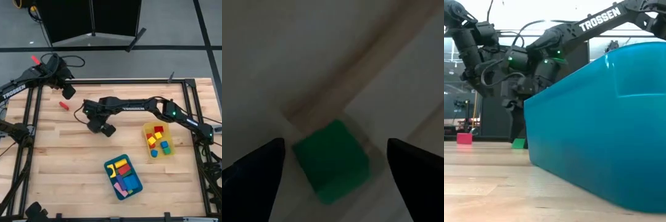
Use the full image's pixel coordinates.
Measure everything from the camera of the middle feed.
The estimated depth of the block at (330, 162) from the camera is 10 cm.
